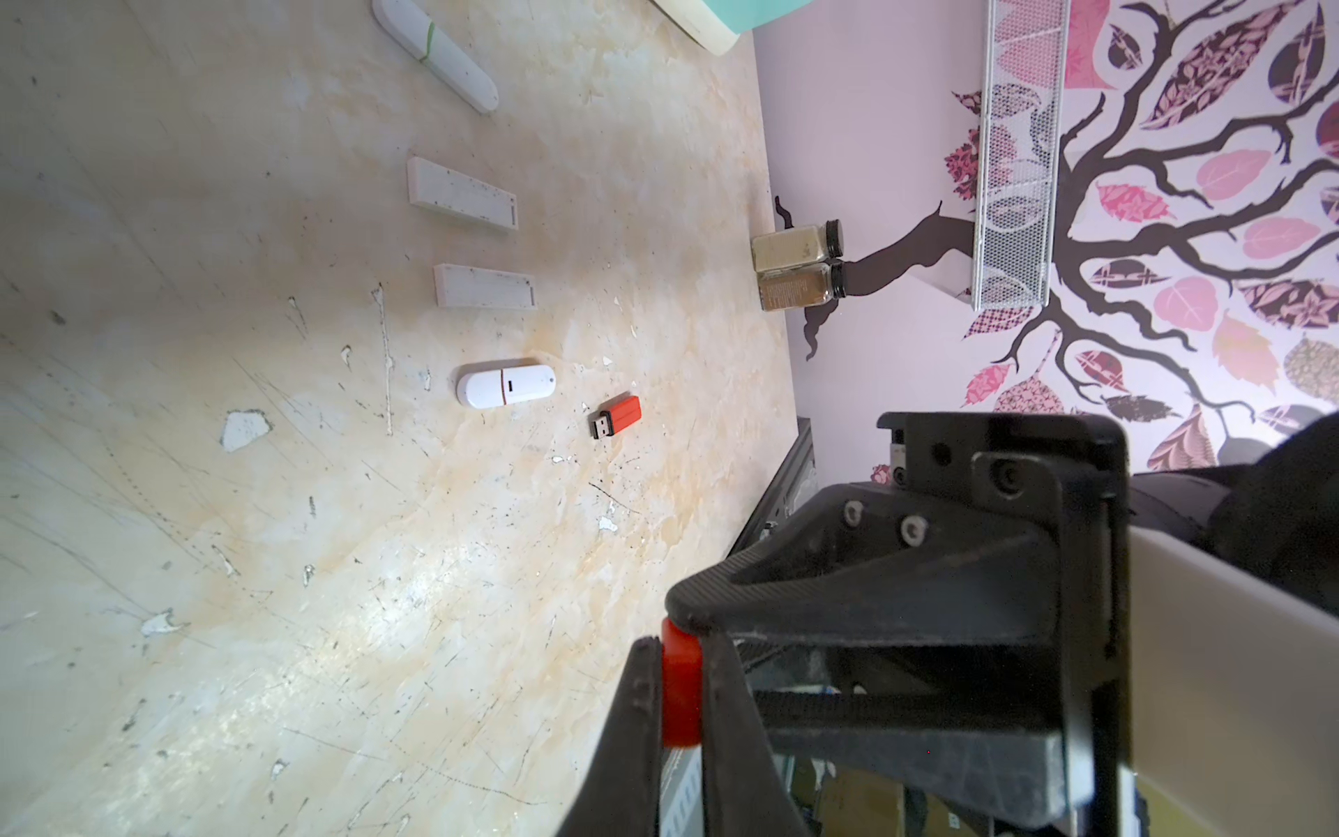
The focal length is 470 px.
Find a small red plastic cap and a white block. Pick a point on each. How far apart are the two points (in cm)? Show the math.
Small red plastic cap: at (681, 660), depth ≈ 8.6 cm
White block: at (448, 193), depth ≈ 21.5 cm
Offset across the image ≈ 17.0 cm
Depth offset = 21.5 − 8.6 = 12.9 cm
Distance = √(offset across the image² + depth offset²) = √(17.0² + 12.9²) = 21.3 cm
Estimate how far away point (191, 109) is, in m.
0.144
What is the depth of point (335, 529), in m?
0.175
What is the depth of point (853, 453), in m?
0.835
